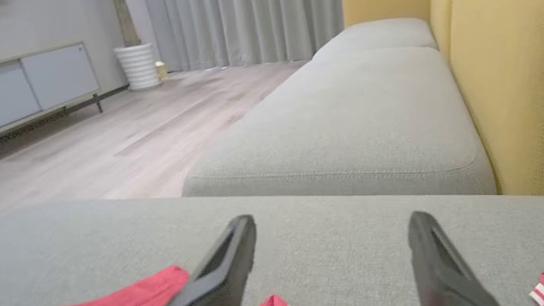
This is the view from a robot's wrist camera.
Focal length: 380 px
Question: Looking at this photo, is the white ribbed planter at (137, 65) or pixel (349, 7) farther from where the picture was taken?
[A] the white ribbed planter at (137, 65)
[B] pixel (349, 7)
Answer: [A] the white ribbed planter at (137, 65)

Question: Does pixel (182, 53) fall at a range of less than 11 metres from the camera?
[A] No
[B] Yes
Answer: [B] Yes

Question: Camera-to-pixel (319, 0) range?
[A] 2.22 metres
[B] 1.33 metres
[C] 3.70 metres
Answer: [C] 3.70 metres

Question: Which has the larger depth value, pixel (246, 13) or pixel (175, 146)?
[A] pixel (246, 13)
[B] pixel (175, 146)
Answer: [A] pixel (246, 13)

